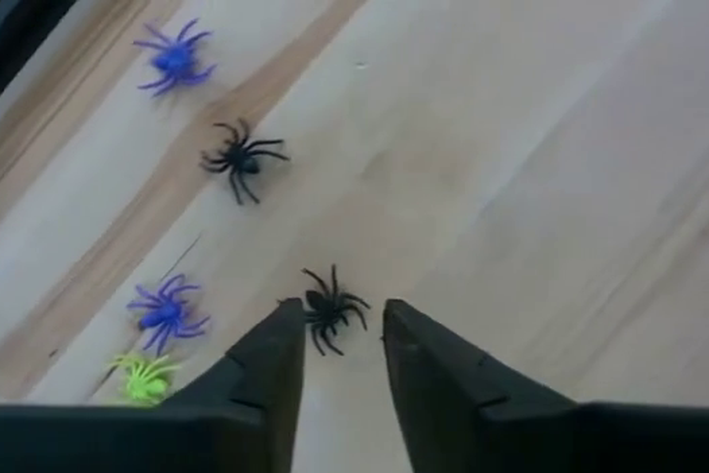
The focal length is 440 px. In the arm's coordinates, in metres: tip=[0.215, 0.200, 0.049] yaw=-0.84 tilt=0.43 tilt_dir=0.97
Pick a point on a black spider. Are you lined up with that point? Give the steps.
Black spider: at (333, 310)
Going straight down, the gripper lands at: (353, 306)
Gap right in the picture ~ -0.007 m
Gap up in the picture ~ -0.002 m
Picture right, in the arm's axes = (cos(yaw), sin(yaw)) = (cos(-0.84), sin(-0.84)) = (0.667, -0.745)
Picture up, in the arm's axes = (-sin(yaw), cos(yaw)) = (0.745, 0.667)
Move = gap right * picture right + gap up * picture up = -0.007 * (0.667, -0.745) + (-0.002) * (0.745, 0.667) = (-0.006, 0.004) m
New position = tip + move = (0.215, 0.200) + (-0.006, 0.004) = (0.209, 0.204) m
Length of the move = sqrt((-0.006)**2 + 0.004**2) = 0.007 m
Lined up (within 0.02 m)? 0.007 < 0.02, so yes
